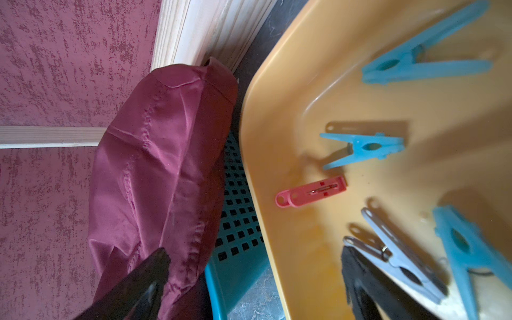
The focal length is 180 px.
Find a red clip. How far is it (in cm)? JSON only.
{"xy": [296, 197], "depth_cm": 12.5}
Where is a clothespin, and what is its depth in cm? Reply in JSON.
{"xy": [395, 67], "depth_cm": 11.0}
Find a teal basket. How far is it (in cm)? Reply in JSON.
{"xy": [239, 262], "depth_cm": 15.3}
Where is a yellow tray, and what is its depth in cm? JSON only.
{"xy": [308, 96], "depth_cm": 15.8}
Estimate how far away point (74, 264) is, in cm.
60.6
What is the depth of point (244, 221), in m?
0.19
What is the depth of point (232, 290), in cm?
13.8
